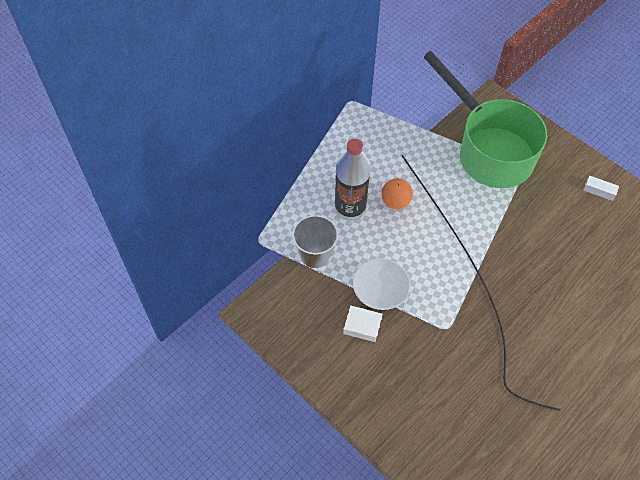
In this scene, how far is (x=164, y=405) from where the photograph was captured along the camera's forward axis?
2127mm

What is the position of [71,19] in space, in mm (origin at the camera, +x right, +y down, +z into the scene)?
(-403, -358, 1227)

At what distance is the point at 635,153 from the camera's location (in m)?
2.587

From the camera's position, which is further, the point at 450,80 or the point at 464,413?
the point at 450,80

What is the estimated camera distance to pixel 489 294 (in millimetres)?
1497

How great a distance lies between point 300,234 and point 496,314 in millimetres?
416

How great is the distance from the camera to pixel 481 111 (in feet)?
5.405

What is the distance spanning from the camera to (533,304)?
1493 mm

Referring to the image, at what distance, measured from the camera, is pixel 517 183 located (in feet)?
5.343

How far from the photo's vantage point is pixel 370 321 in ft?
4.745

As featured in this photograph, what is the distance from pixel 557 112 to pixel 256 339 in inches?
66.34

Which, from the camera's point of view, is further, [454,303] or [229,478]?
[229,478]

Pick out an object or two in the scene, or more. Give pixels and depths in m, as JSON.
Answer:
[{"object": "block", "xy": [601, 188], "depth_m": 1.609}]

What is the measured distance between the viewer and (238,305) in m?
1.488

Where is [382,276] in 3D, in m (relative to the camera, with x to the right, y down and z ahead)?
(0.125, 0.073, 1.516)

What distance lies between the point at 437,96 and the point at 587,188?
117.3 centimetres

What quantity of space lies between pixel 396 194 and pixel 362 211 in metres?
0.079

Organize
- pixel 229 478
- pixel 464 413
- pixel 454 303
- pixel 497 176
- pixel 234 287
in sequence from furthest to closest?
pixel 234 287 > pixel 229 478 > pixel 497 176 > pixel 454 303 > pixel 464 413
